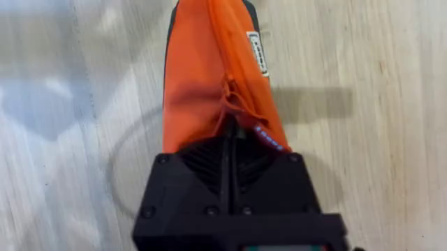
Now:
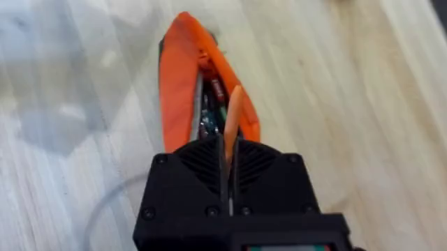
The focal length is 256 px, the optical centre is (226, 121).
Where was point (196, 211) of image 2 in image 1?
on the gripper
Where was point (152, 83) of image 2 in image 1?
[158, 65]
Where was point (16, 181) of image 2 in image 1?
out of view
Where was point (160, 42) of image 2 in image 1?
[173, 11]
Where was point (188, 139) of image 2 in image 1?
hidden
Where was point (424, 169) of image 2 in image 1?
out of view
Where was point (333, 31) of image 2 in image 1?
out of view
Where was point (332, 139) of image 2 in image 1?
[391, 183]
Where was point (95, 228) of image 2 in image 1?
[75, 227]
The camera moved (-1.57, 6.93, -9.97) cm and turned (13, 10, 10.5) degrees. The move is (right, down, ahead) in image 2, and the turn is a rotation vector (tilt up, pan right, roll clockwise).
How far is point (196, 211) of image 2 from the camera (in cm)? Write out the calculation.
In image 1: it moves with the camera, so can't triangulate
Estimated depth ≈ 11.6 cm
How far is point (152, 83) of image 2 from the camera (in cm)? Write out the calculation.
In image 1: (158, 65)
Lens distortion: small
Corrected for the turn = (158, 65) rotated by (-13, -10, -10.5) degrees = (105, 140)
Disparity in y = 140 - 83 = 57 px
Pixels from centre = 140 - 121 = 19 px
Depth = (focal length * move down - pixels from centre * move ahead) / disparity = (256 * 6.93 - 19 * (-9.97)) / 57 = (1774.08 - (-189.43)) / 57 = 1963.51 / 57 = 34.4 cm
